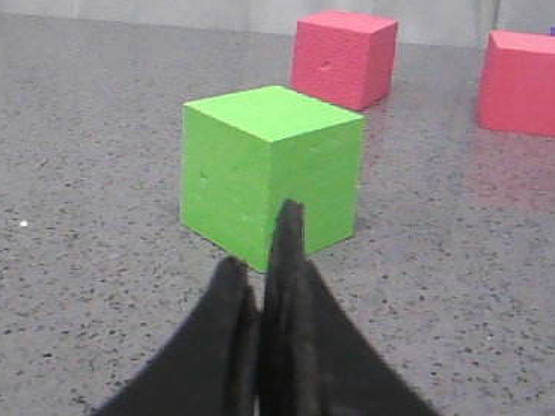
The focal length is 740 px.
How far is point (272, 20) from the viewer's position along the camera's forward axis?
30.41 inches

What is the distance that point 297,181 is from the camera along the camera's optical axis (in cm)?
31.8

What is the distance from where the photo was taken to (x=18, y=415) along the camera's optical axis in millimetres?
237

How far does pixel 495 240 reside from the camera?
37.0 centimetres

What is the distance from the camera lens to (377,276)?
0.33m

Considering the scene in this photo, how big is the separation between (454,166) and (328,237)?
0.479 ft

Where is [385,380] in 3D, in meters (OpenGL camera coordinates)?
(0.012, -0.019, -0.085)

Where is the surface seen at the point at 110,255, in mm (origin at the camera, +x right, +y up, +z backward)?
(-74, -21, -329)

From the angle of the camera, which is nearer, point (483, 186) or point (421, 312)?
point (421, 312)

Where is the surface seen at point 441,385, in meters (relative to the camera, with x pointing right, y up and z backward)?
(0.057, -0.061, -0.265)

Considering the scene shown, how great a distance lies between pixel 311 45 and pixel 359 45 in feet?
0.13

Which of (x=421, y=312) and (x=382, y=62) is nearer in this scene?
(x=421, y=312)

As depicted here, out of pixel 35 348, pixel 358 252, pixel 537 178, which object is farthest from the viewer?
pixel 537 178

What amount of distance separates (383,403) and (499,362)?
21.6 centimetres

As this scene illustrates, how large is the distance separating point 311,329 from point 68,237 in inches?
10.47

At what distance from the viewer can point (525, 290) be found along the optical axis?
329 millimetres

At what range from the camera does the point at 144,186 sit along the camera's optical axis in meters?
0.40

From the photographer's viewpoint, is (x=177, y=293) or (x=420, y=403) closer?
(x=420, y=403)

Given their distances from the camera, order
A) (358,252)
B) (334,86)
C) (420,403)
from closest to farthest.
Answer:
(420,403)
(358,252)
(334,86)

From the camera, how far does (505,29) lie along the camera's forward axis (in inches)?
29.82

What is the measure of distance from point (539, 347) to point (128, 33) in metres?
0.55

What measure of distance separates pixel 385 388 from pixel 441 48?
2.355 feet

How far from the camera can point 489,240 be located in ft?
1.21
